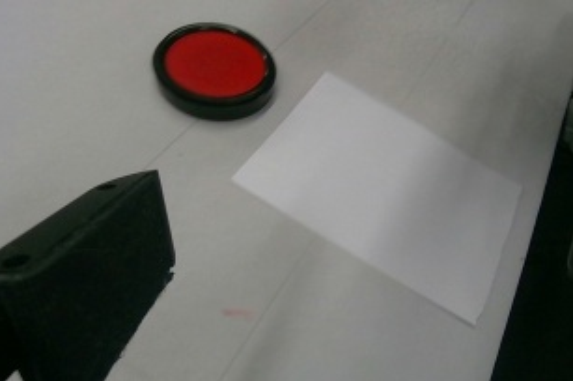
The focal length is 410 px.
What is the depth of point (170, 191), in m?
0.20
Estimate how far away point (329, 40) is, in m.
0.29
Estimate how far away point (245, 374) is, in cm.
17.0
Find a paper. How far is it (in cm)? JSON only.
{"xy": [353, 170], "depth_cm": 23.5}
